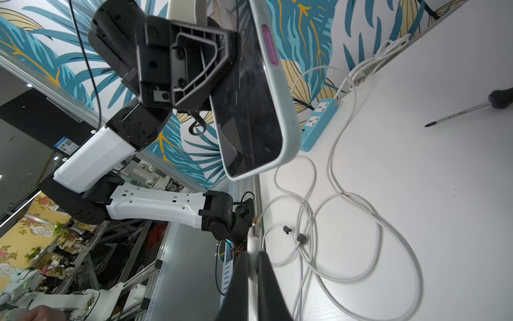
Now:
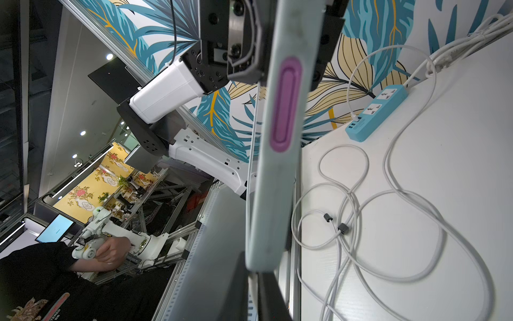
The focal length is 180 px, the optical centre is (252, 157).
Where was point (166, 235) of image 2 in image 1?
[120, 285]
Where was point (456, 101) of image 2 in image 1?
[372, 110]
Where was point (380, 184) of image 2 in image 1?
[327, 189]
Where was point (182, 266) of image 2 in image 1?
[142, 318]
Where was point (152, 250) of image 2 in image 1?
[103, 308]
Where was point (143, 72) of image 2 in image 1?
[71, 103]
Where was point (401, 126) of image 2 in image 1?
[336, 134]
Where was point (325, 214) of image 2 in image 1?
[284, 227]
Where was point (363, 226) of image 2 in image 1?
[318, 232]
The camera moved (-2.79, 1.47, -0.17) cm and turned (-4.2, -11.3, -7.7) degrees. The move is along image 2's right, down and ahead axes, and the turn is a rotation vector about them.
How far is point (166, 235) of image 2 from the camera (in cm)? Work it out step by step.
In image 1: (120, 285)
Lens distortion: small, but non-square pixels can throw off triangulation
Depth by eye ~ 97.0 cm
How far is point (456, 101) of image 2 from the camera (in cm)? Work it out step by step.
In image 1: (372, 110)
Lens distortion: small
Corrected for the turn = (372, 110) rotated by (4.2, 11.3, 7.7) degrees = (443, 108)
Shift in x = 443 - 456 = -13 px
Pixels from centre = 443 - 252 = 191 px
Depth = (focal length * move right - pixels from centre * move ahead) / shift = (180 * (-2.79) - 191 * (-0.17)) / (-13) = (-502.2 - (-32.47)) / (-13) = -469.73 / (-13) = 36.1 cm
